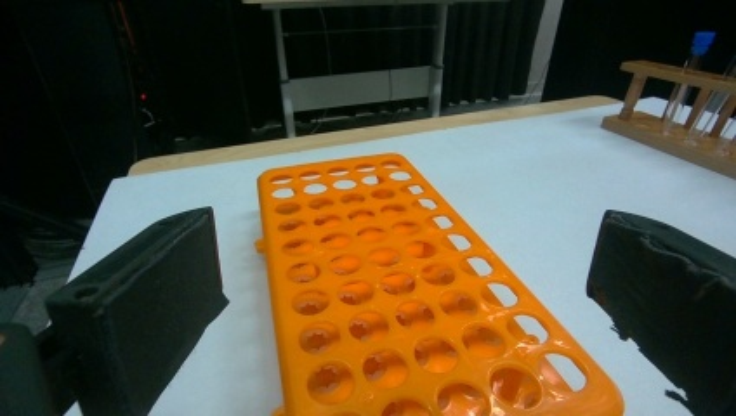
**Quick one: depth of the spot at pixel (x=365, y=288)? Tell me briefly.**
0.194 m, roughly.

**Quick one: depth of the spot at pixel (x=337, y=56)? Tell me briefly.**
1.983 m, roughly.

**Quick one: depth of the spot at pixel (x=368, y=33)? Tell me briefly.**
2.012 m, roughly.

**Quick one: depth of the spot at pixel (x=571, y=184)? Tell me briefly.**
0.380 m, roughly.

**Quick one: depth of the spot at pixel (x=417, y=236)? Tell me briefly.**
0.228 m, roughly.

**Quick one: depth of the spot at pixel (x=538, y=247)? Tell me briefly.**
0.295 m, roughly.

